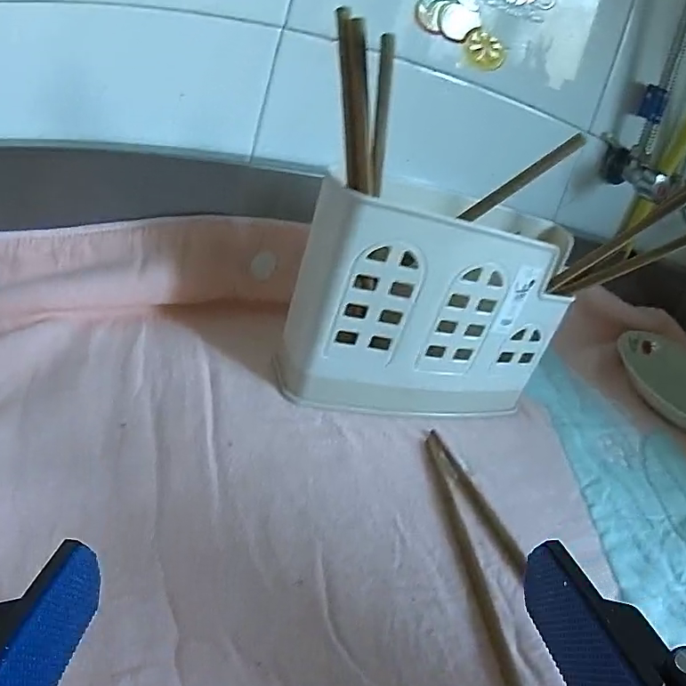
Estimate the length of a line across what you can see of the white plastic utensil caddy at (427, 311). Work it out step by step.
True size ≈ 15.5 cm
Edge pixels: (402, 413), (457, 195)
Size in the image = √((457 − 402)² + (413 − 195)²) = 225 px
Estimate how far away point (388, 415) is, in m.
0.367
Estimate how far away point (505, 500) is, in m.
0.326
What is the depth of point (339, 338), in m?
0.330
